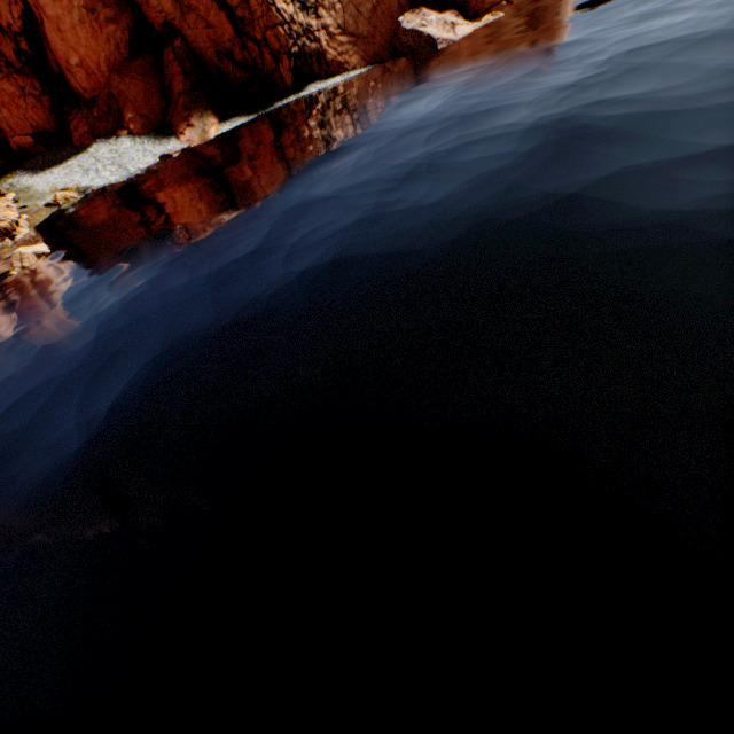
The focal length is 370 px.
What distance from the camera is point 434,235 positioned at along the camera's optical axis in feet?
38.6

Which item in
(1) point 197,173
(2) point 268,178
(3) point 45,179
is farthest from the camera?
(3) point 45,179

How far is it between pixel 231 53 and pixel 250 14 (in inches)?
145

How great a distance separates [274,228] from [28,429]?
36.0ft

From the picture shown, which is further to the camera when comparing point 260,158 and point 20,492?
point 260,158

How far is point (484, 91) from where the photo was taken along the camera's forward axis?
67.8 ft

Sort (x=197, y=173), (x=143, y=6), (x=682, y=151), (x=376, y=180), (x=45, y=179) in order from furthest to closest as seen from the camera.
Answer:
(x=45, y=179), (x=143, y=6), (x=197, y=173), (x=376, y=180), (x=682, y=151)

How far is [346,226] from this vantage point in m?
13.9

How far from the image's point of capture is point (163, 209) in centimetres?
2239

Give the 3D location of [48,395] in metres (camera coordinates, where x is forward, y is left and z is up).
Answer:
(11.67, 10.12, -0.89)

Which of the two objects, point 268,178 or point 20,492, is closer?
point 20,492

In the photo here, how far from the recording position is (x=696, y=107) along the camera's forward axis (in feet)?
42.0

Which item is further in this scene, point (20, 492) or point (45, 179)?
point (45, 179)

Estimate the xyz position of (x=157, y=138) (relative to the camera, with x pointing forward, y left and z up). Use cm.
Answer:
(3525, 2010, 2198)

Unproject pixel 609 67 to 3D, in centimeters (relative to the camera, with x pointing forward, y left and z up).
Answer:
(1781, -1177, 1456)

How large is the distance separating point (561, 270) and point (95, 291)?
18.5 meters

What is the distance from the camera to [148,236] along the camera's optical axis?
1953 centimetres

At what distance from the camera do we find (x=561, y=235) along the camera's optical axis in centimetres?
1005

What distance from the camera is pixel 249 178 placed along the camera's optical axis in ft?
71.8

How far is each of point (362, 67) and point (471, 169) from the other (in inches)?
1225

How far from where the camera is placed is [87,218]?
26.0 meters

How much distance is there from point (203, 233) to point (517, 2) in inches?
1731

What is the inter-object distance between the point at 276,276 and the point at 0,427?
31.5 ft
